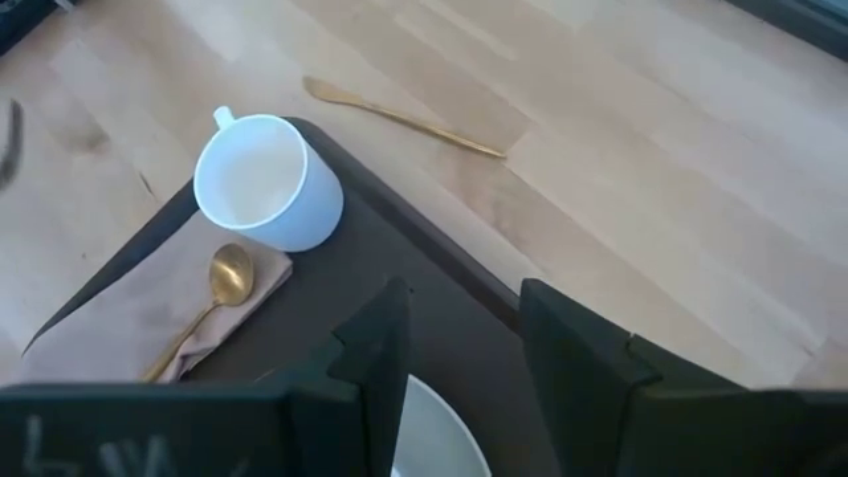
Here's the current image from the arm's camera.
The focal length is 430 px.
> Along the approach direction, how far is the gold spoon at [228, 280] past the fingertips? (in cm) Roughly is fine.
Around 23 cm to go.
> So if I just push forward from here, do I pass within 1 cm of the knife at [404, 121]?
No
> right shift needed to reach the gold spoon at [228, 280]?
No
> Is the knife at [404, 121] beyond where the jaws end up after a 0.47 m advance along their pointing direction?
No
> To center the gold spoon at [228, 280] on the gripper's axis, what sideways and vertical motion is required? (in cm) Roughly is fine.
Move 17 cm to the left and 10 cm down.
